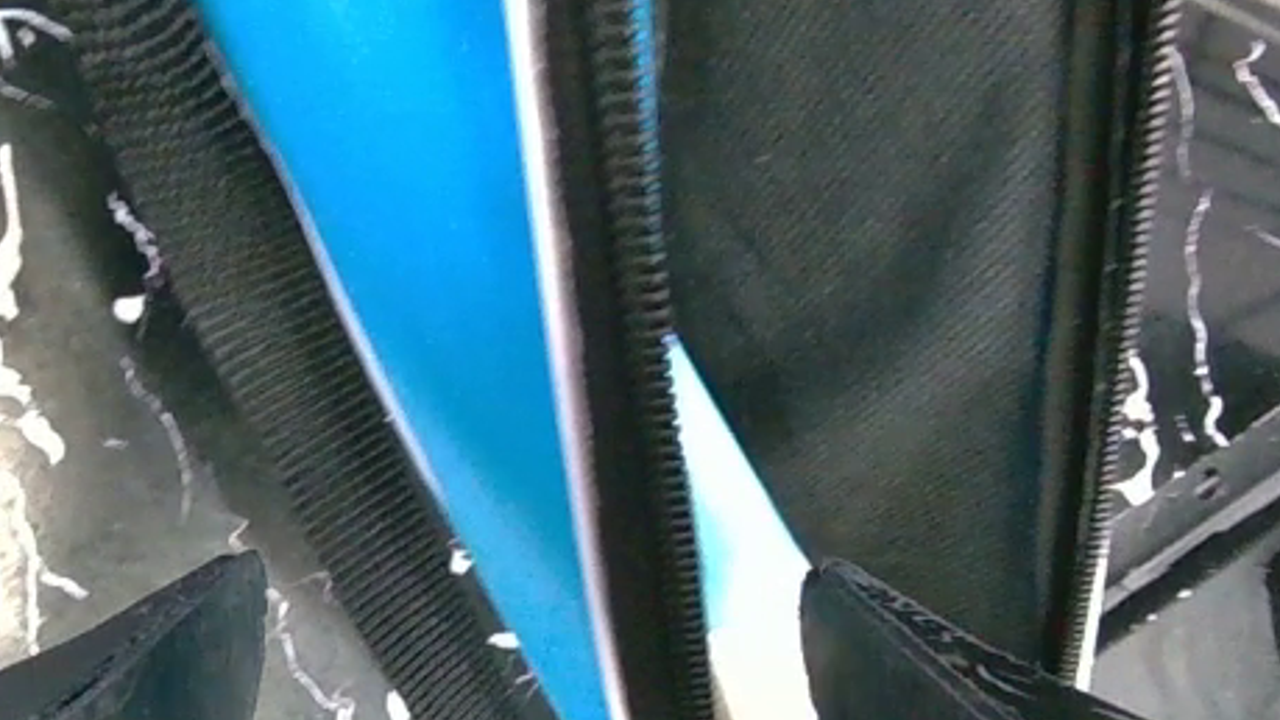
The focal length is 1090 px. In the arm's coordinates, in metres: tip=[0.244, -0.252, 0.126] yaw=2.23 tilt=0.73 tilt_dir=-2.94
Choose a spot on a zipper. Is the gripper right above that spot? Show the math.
Zipper: pixel (1147, 12)
Going straight down, the gripper lands at: (528, 583)
Offset right in the picture ≈ 0.068 m
Offset up in the picture ≈ 0.075 m
Picture right, in the arm's axes = (cos(yaw), sin(yaw)) = (cos(2.23), sin(2.23)) = (-0.612, 0.790)
Picture up, in the arm's axes = (-sin(yaw), cos(yaw)) = (-0.790, -0.612)
Move = offset right × picture right + offset up × picture up = 0.068 × (-0.612, 0.790) + 0.075 × (-0.790, -0.612) = (-0.101, 0.008) m
New position = tip + move = (0.244, -0.252) + (-0.101, 0.008) = (0.143, -0.244) m
Distance to move = √((-0.101)² + 0.008²) = 0.101 m
Lined up (within 0.02 m)? 0.101 ≥ 0.02, so no
